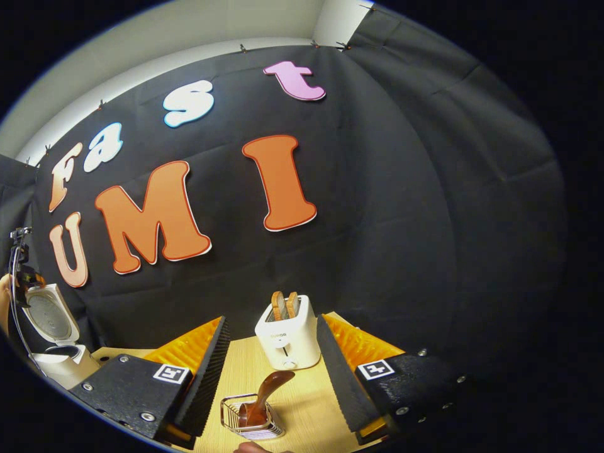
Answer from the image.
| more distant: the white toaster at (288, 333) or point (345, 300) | Point (345, 300) |
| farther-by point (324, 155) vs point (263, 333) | 9.3 in |
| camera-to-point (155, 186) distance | 18.8 in |
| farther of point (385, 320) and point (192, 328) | Point (385, 320) |
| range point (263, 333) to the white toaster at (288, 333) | 2.2 in |
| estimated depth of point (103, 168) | 16.8 in |
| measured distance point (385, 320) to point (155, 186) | 37.2 in |
